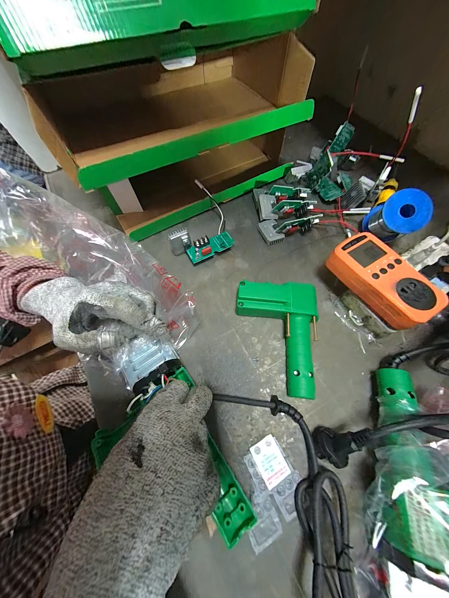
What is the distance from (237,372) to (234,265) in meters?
0.167

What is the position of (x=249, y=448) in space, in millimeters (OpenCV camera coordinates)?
(28, 168, 219)

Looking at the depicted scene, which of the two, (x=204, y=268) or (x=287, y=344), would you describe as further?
(x=204, y=268)

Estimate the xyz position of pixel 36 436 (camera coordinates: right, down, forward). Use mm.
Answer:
(-218, 160, 226)

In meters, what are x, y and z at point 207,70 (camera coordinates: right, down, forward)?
(-0.035, -0.478, 0.407)

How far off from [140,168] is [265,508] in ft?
1.357

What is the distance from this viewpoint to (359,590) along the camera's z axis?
166 millimetres

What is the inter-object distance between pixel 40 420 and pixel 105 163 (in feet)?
1.057

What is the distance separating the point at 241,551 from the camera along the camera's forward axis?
18.8cm

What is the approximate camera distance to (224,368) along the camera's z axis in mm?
259

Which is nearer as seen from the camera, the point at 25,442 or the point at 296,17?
the point at 25,442

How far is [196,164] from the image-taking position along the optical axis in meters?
0.403

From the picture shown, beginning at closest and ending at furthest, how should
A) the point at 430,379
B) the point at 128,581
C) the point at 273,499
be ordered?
the point at 128,581, the point at 273,499, the point at 430,379

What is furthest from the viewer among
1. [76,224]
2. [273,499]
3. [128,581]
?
[76,224]

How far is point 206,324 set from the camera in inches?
11.24

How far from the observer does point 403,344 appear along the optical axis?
266 mm

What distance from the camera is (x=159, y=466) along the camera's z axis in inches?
4.68

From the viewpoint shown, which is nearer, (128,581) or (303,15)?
(128,581)

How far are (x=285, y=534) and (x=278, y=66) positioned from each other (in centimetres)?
69.9

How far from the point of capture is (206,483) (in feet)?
0.410

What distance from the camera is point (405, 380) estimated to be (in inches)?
8.59

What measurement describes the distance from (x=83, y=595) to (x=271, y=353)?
0.227m

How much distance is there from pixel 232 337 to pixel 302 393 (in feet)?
0.359
